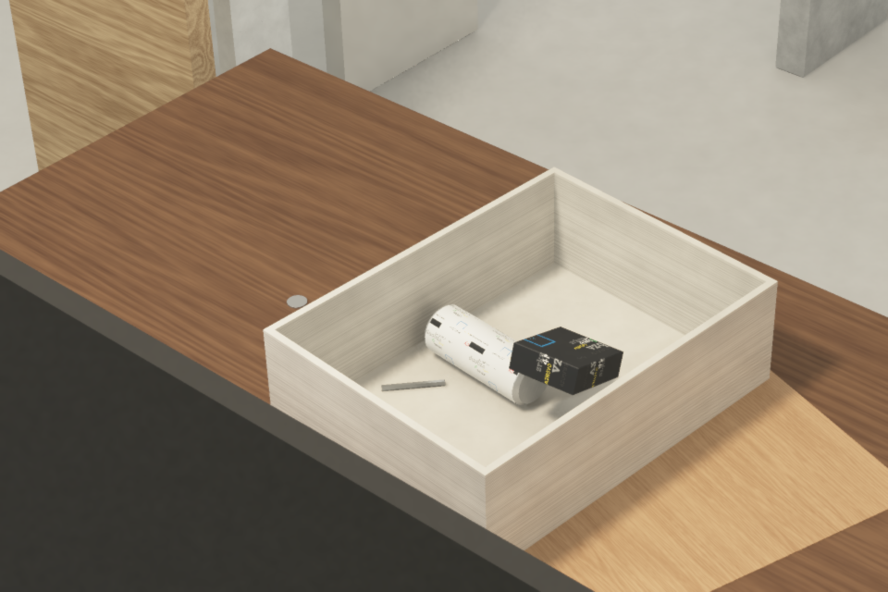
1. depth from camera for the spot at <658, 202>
Approximately 3.45 meters.
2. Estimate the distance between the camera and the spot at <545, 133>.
Approximately 3.64 meters.
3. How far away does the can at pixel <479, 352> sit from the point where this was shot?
Approximately 1.99 meters.
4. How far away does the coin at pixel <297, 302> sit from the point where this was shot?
Approximately 2.14 meters.
